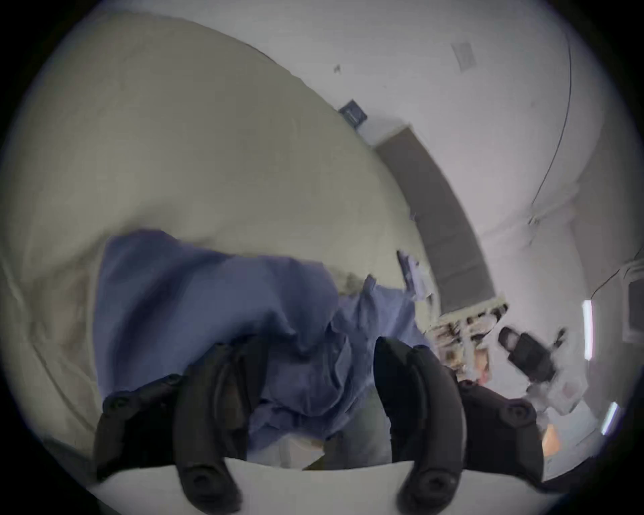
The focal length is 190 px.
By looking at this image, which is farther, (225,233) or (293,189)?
(293,189)

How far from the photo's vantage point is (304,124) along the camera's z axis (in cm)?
36.7

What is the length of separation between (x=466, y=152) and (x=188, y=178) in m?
2.09

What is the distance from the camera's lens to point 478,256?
2.200 feet

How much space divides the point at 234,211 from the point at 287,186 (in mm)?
99

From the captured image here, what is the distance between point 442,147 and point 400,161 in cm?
72.8

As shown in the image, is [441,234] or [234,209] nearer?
[234,209]

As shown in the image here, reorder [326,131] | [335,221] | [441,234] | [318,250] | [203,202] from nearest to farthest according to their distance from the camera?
[203,202] → [318,250] → [335,221] → [326,131] → [441,234]

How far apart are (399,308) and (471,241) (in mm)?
719

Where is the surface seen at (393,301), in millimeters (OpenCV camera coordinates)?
(109, 66, 274)

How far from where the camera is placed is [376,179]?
69.5 cm

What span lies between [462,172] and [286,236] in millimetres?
2208

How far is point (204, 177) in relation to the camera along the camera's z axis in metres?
0.14

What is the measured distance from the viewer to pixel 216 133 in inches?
6.36

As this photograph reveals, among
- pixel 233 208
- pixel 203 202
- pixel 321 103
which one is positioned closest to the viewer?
pixel 203 202

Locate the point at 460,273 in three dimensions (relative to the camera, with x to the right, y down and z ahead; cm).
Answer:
(61.9, 6.6, 71.0)

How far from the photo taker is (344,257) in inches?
11.38

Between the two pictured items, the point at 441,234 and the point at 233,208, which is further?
the point at 441,234

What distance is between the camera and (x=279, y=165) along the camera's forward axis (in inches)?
9.29

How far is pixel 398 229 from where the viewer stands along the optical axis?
2.174 ft

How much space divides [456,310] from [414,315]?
0.61 m

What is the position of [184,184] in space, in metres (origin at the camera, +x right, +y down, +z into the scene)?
(-0.113, -0.061, 0.123)

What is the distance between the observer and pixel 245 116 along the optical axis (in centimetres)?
21.1
